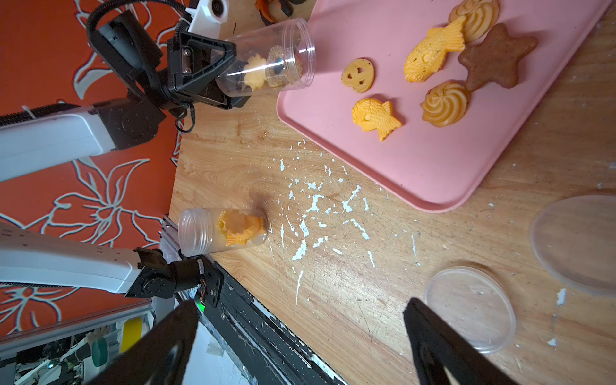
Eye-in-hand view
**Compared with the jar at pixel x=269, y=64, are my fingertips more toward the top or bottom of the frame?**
bottom

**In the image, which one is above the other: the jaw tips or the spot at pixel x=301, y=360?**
the jaw tips

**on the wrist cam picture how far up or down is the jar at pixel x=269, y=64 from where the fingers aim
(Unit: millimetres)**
96 mm up

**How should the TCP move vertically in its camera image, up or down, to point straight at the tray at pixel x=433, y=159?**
up

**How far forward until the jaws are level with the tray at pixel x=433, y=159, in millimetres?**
151 mm

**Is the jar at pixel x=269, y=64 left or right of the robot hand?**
left

